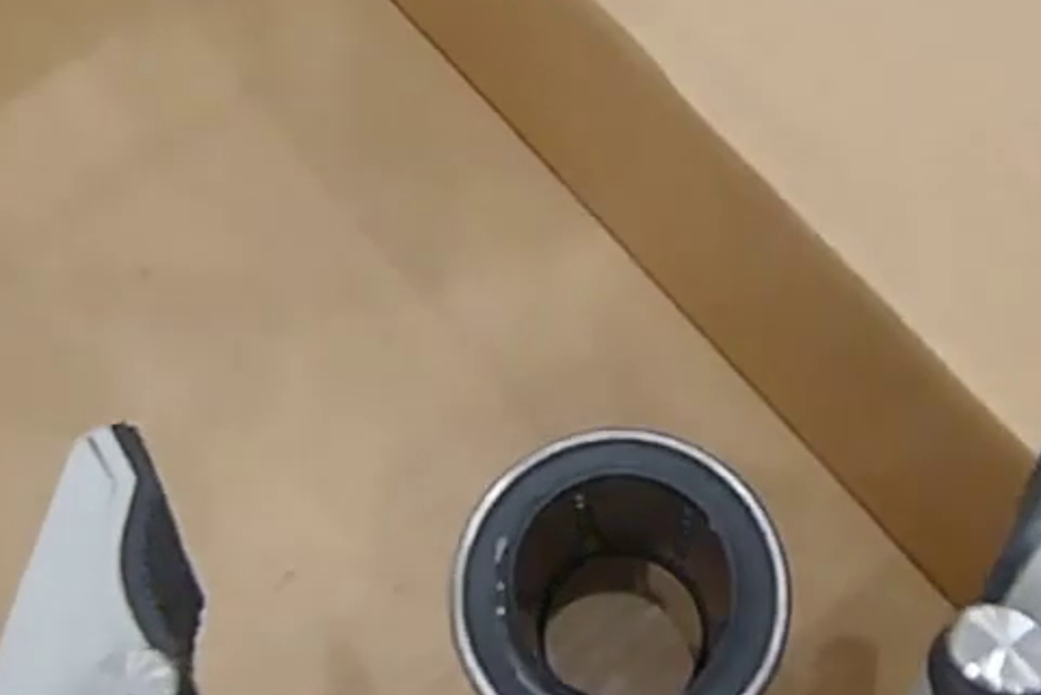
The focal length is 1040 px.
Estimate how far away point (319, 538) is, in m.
0.23
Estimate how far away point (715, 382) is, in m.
0.24
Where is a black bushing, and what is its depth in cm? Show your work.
Location: (598, 501)
Edges: (453, 599), (788, 599)
Size in pixels = 788 - 453 = 335 px
Actual size ≈ 5.0 cm
Distance from the camera = focal length * actual size / size in pixels = 1040 * 5.0 / 335 = 15.5 cm
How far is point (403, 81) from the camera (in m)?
0.26
